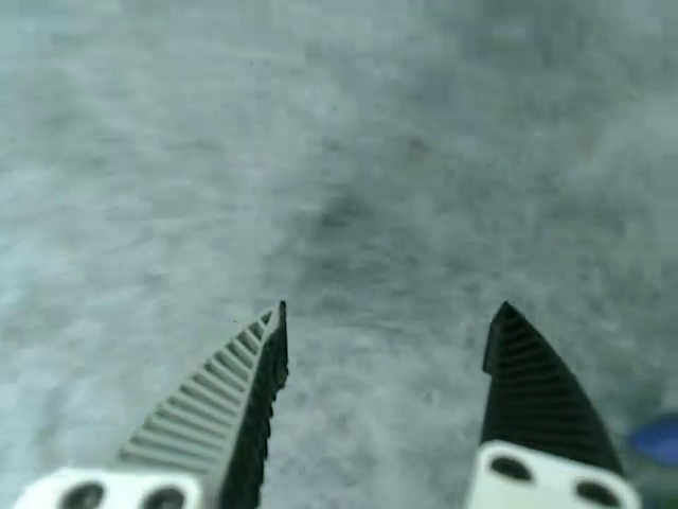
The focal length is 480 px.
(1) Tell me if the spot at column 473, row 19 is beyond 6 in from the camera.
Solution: nope
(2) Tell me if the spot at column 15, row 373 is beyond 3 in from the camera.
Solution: yep
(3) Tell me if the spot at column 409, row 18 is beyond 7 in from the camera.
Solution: nope
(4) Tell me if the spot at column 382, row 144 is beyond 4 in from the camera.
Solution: yep
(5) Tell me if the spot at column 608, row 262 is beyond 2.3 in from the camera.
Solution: yep
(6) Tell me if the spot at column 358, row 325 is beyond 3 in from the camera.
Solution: yep
